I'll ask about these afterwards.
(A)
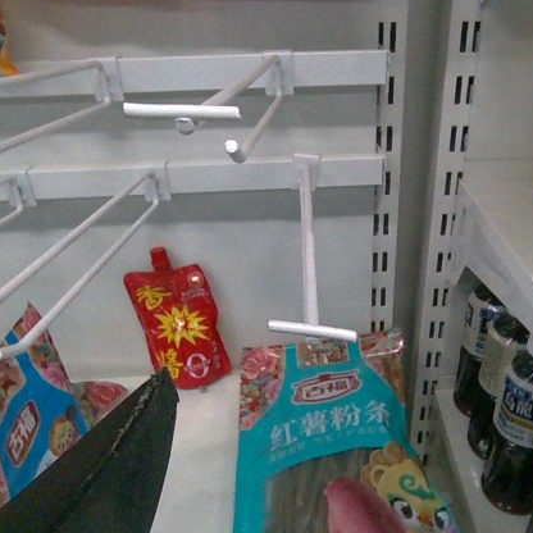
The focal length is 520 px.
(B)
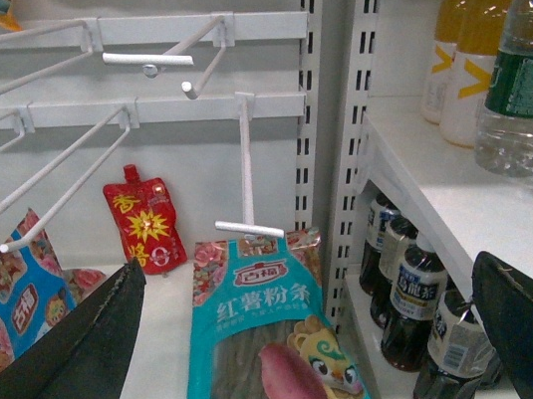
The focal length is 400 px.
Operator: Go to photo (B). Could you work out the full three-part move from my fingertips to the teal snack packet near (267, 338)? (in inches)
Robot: left 0.4 in, down 12.3 in and forward 9.2 in
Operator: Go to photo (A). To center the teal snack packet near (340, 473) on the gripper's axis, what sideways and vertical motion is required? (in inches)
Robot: left 0.2 in and down 12.2 in
